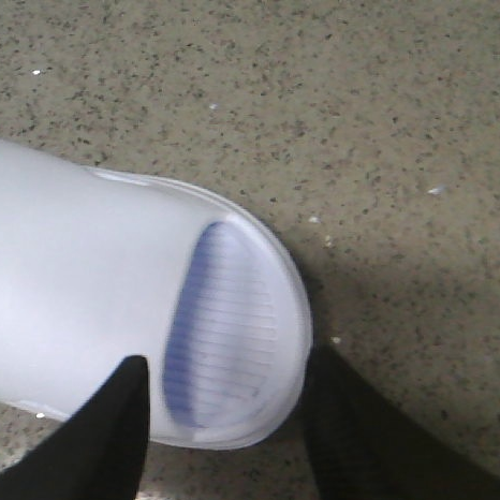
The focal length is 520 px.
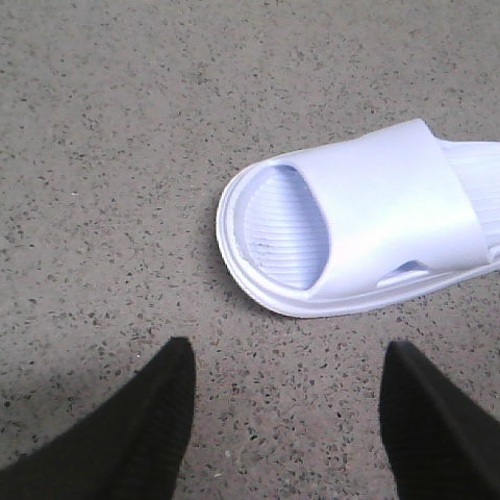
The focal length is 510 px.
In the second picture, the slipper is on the right.
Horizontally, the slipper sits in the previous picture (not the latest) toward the left.
